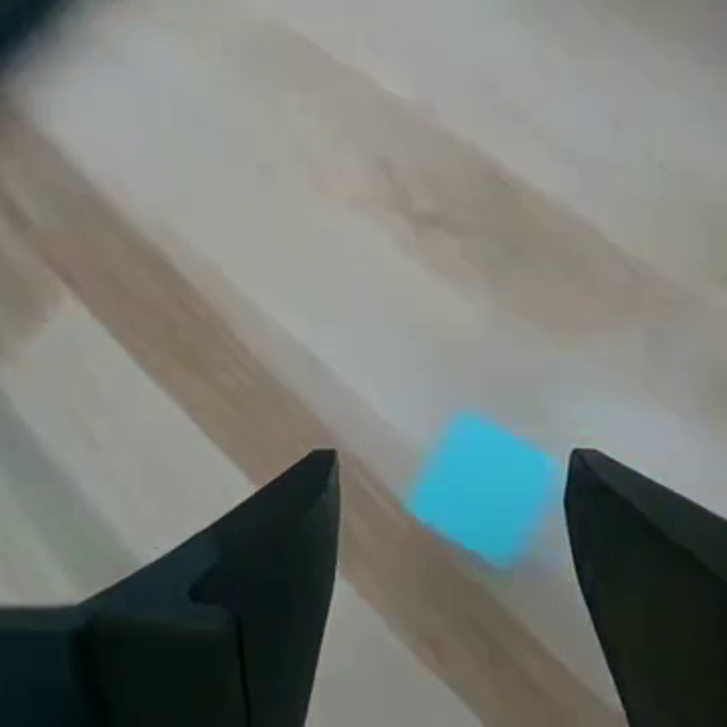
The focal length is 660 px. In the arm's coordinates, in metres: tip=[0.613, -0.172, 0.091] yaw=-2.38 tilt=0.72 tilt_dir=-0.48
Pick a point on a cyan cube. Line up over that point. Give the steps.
Cyan cube: at (485, 487)
Where the gripper would land: (497, 513)
Gap right in the picture ~ -0.003 m
Gap up in the picture ~ 0.007 m
Picture right, in the arm's axes = (cos(yaw), sin(yaw)) = (cos(-2.38), sin(-2.38)) = (-0.724, -0.690)
Picture up, in the arm's axes = (-sin(yaw), cos(yaw)) = (0.690, -0.724)
Move = gap right * picture right + gap up * picture up = -0.003 * (-0.724, -0.690) + 0.007 * (0.690, -0.724) = (0.007, -0.003) m
Goal = tip + move = (0.613, -0.172) + (0.007, -0.003) = (0.620, -0.175) m
Length of the move = sqrt(0.007**2 + (-0.003)**2) = 0.008 m
Lined up before moving (within 0.02 m)? 0.008 < 0.02, so yes
